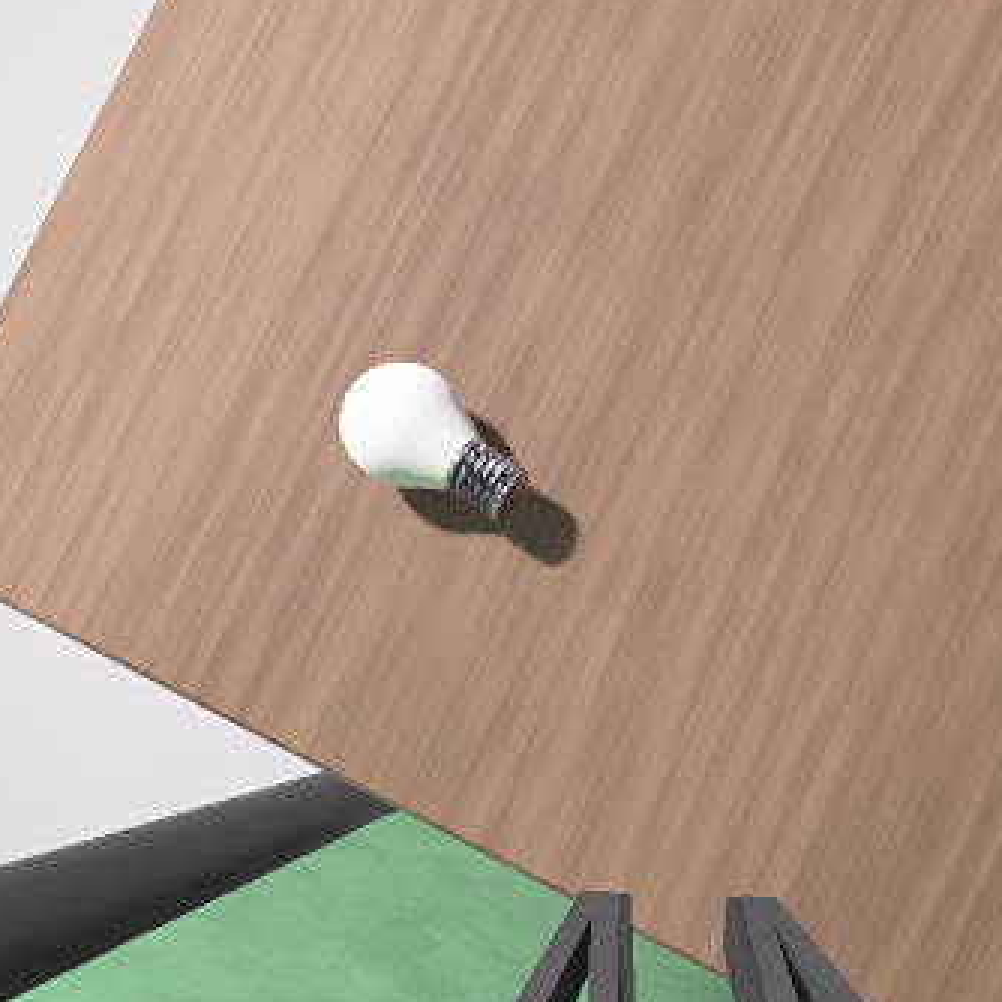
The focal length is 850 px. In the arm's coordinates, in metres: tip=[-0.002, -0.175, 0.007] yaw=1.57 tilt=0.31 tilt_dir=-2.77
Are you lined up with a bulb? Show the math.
Bulb: pixel (427, 439)
Spot straight below the gripper: (690, 805)
Offset right in the image ≈ -0.058 m
Offset up in the image ≈ 0.079 m
Image right, in the arm's axes = (cos(yaw), sin(yaw)) = (cos(1.57), sin(1.57)) = (0.001, 1.000)
Image up, in the arm's axes = (-sin(yaw), cos(yaw)) = (-1.000, 0.001)
Move = offset right × image right + offset up × image up = -0.058 × (0.001, 1.000) + 0.079 × (-1.000, 0.001) = (-0.079, -0.058) m
Goal = tip + move = (-0.002, -0.175) + (-0.079, -0.058) = (-0.081, -0.233) m
Length of the move = √((-0.079)² + (-0.058)²) = 0.098 m
Lined up (within 0.02 m)? 0.098 ≥ 0.02, so no
